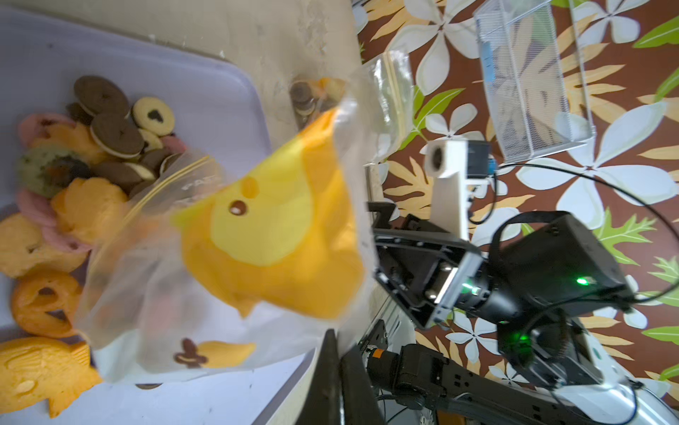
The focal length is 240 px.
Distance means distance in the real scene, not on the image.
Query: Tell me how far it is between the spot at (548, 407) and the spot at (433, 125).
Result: 54.3 cm
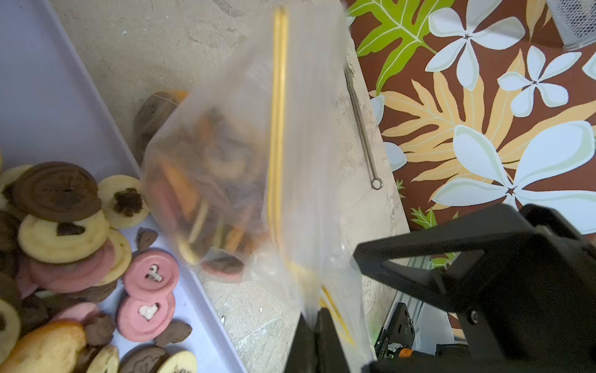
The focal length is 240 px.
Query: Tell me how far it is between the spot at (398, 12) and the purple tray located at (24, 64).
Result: 52.6 cm
